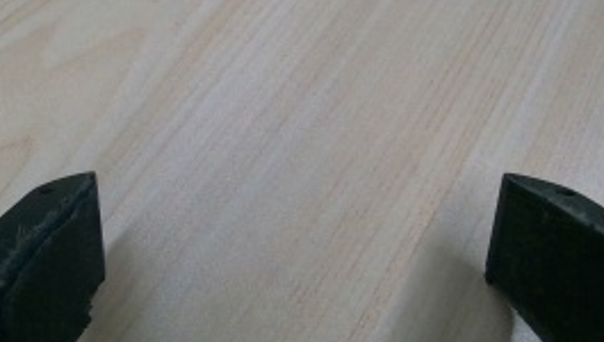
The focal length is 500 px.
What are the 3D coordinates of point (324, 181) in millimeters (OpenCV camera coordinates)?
(5, 2, 118)

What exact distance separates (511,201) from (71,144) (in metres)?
0.10

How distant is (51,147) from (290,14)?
0.07 meters

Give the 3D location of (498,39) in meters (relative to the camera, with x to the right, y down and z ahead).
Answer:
(0.054, -0.036, 0.143)

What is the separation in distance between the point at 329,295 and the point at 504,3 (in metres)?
0.10

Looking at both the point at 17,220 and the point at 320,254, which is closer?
the point at 17,220

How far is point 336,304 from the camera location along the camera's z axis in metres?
0.10

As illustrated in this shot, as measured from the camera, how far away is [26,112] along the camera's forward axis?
118mm

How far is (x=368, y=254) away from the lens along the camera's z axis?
110 millimetres

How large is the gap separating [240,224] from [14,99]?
67mm

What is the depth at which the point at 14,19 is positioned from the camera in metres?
0.13

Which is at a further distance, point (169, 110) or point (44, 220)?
point (169, 110)

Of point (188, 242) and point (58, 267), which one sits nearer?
point (58, 267)

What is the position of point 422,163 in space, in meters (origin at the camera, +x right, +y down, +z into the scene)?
(0.029, -0.002, 0.122)

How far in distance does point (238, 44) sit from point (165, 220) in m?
0.05

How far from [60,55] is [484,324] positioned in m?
0.12

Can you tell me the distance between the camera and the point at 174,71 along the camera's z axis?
0.13 meters

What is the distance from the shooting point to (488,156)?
0.12 m

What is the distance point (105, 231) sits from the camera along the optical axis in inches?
4.19

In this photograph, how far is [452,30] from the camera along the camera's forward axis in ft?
0.47

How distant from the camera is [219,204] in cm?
11.2
